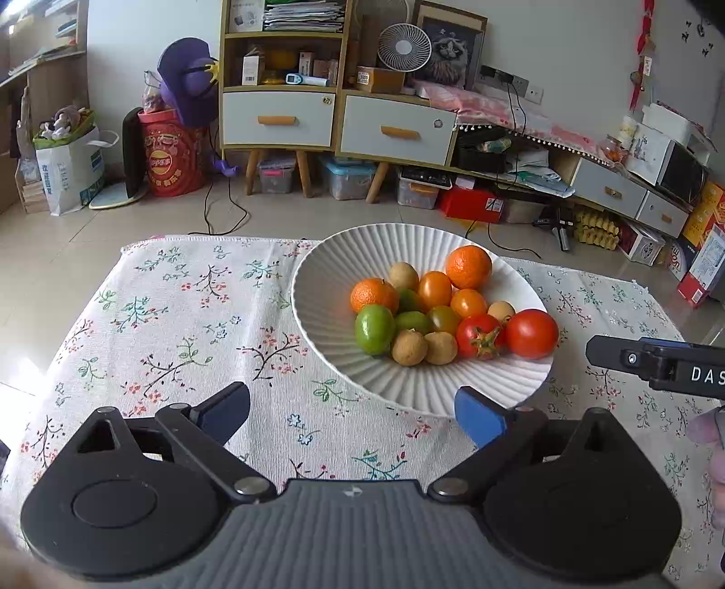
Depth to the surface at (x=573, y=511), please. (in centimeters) approx. 4.5 cm
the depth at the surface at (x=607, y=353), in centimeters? approx. 14.9 cm
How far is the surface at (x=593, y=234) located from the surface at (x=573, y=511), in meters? approx. 1.609 m
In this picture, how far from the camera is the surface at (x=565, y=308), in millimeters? approx. 336 mm
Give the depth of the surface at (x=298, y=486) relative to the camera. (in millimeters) approx. 61 mm
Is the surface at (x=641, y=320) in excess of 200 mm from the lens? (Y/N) Y
